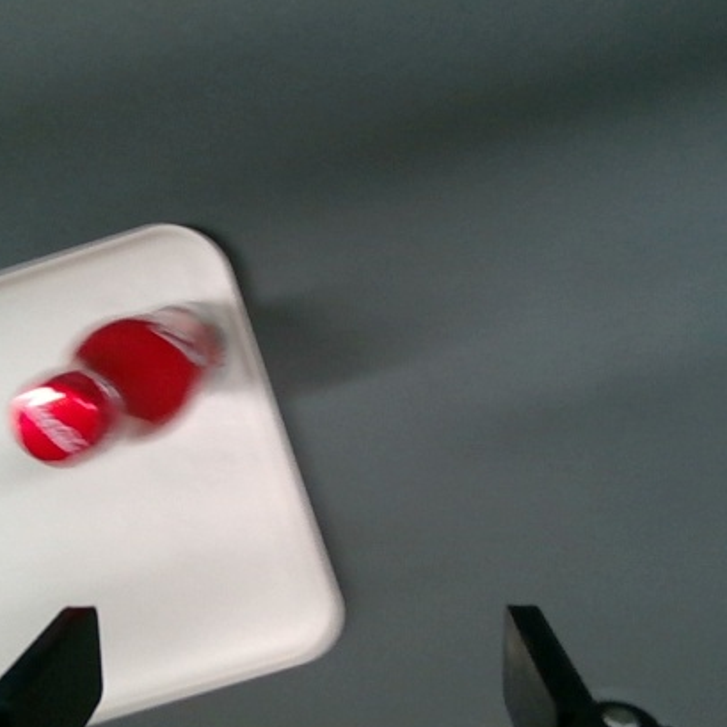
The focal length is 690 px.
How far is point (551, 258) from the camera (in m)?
0.383
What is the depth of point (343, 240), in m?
0.376
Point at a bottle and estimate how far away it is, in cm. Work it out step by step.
Location: (137, 370)
Opposite edges: (96, 329), (134, 429)
Apparent size = √((134 - 96)² + (429 - 329)²) = 107 px
Actual size ≈ 4.4 cm
Depth = focal length × actual size / apparent size = 690 × 4.4 / 107 = 28.4 cm
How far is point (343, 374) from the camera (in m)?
0.388
